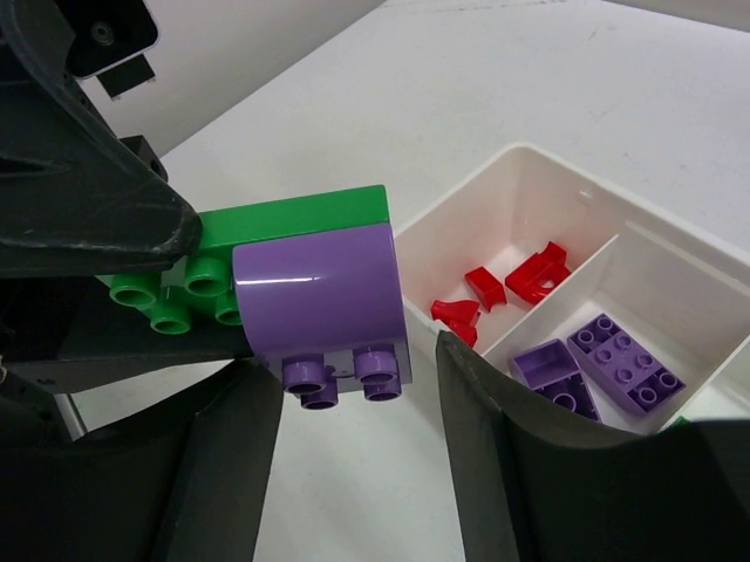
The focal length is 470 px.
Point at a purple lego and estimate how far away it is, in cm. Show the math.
Position in the image: (636, 381)
Opposite edges: (601, 388), (641, 347)
Apparent span = √((641 − 601)² + (388 − 347)²) = 57 px
True span ≈ 3.5 cm
Distance from the camera = focal length × true span ÷ apparent span = 470 × 3.5 ÷ 57 = 28.9 cm
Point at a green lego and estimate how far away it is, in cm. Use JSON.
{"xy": [178, 297], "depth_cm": 10.8}
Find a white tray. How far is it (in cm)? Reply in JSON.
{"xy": [668, 281], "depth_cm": 27.1}
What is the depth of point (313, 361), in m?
0.102
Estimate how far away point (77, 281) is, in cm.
13.0
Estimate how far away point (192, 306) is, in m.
0.111
